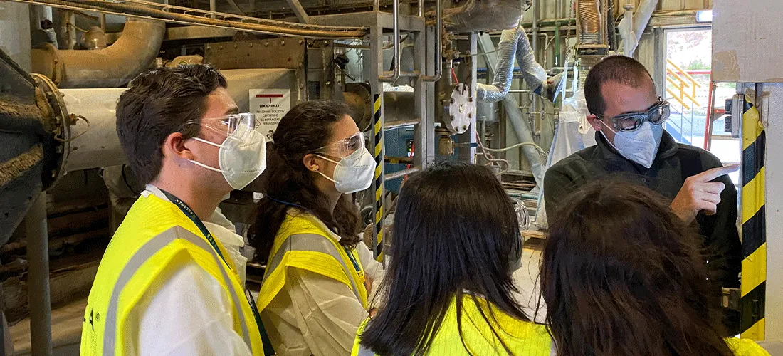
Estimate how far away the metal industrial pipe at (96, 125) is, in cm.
245.5
